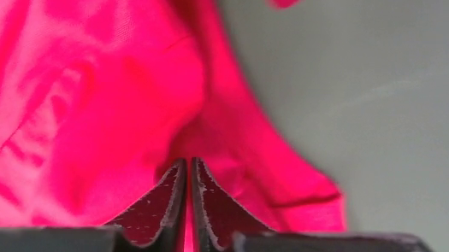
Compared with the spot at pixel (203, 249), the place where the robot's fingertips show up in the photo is higher.
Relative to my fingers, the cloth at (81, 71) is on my left.
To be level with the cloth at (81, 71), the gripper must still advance 38 mm.
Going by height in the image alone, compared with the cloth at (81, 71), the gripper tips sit lower.
